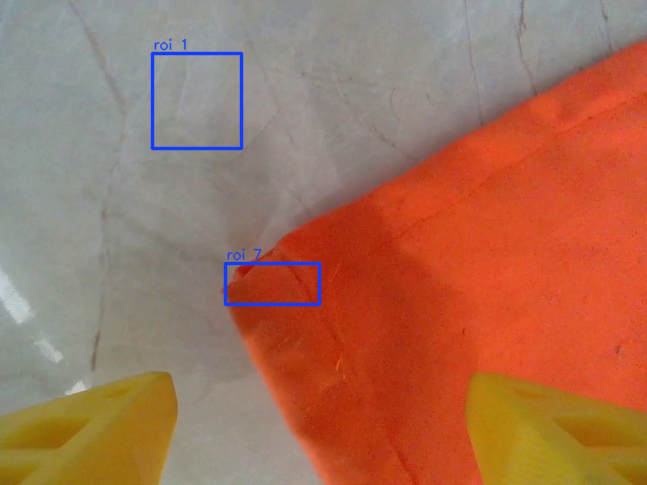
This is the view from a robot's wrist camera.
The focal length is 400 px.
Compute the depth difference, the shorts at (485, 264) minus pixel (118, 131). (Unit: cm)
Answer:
Approx. 3 cm.
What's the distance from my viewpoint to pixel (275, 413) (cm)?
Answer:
Approx. 12 cm.
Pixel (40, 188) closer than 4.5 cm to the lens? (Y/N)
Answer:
N.
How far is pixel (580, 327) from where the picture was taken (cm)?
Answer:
Approx. 14 cm.
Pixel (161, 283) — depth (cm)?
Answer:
Approx. 10 cm.
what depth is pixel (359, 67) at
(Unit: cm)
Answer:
Approx. 10 cm.
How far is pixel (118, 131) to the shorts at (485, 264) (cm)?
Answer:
Approx. 11 cm.
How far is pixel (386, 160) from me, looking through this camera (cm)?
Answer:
Approx. 11 cm.
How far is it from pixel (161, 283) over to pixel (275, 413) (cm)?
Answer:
Approx. 5 cm.
